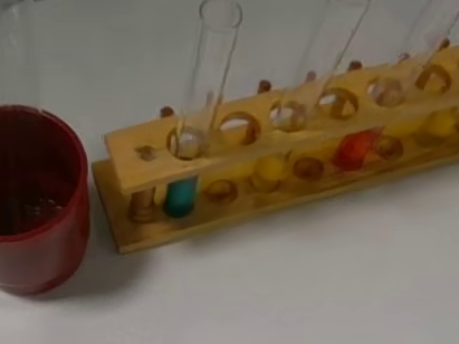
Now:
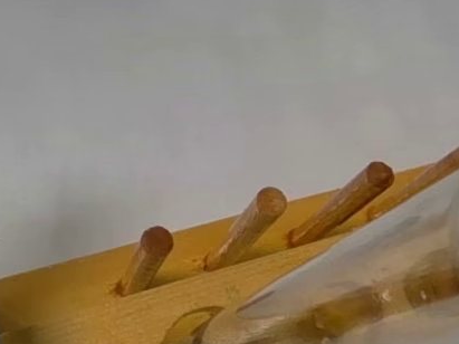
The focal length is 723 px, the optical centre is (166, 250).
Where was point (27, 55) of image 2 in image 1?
[109, 66]
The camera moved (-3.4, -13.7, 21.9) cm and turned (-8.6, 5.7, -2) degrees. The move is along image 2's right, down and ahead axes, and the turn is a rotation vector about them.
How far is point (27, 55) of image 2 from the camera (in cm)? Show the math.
Match in image 1: (109, 66)
Lens distortion: small
Corrected for the turn = (109, 66) rotated by (8.6, -5.7, 2) degrees = (40, -62)
Disparity in y = -62 - 55 = -117 px
Pixels from centre = -62 - 250 = -312 px
Depth = (focal length * move down - pixels from centre * move ahead) / disparity = (723 * (-13.7) - (-312) * 21.9) / (-117) = (-9905.1 - (-6832.8)) / (-117) = -3072.3 / (-117) = 26.3 cm
